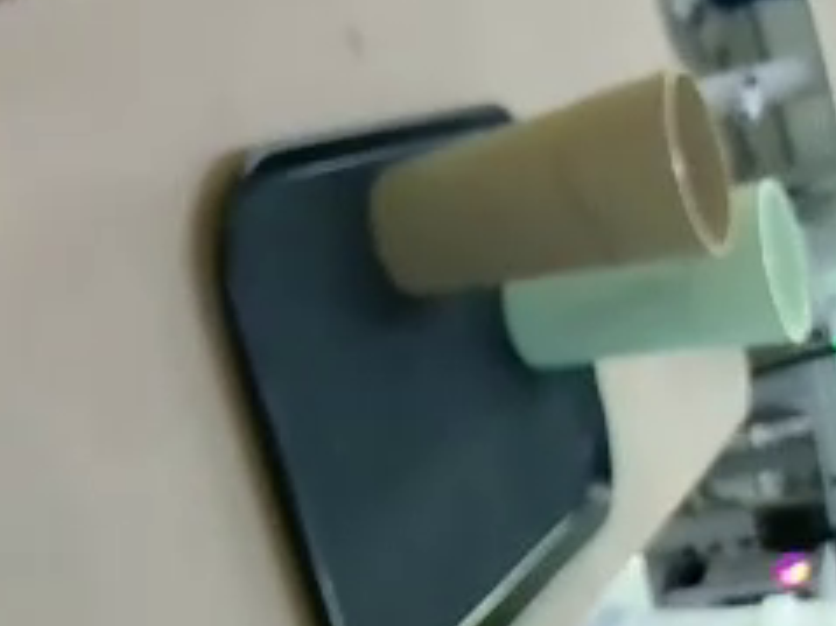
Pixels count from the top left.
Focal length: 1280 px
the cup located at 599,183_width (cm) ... 7
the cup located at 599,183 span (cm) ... 17
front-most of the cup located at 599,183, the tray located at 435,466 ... cup
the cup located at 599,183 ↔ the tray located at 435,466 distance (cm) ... 17
